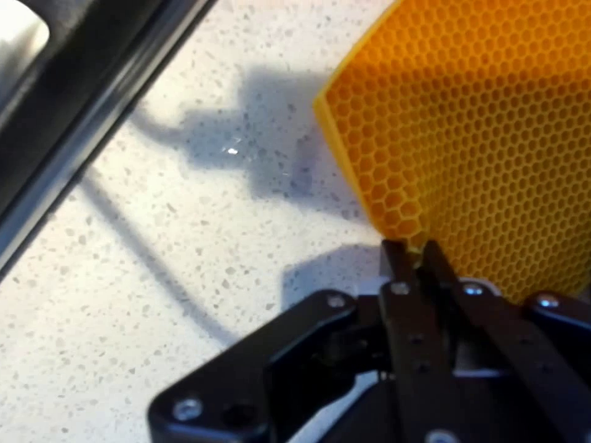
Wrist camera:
nearer item, the surface at <273, 146> vs the surface at <16, 160>: The surface at <16, 160>.
more remote of the surface at <510, 333> and the orange placemat at pixel <519, 141>: The orange placemat at pixel <519, 141>.
distance the surface at <408, 146> to the orange placemat at pixel <519, 141>: 5.5 cm.
straight-line distance the counter at pixel <64, 320> to the surface at <16, 160>: 8.1 cm.
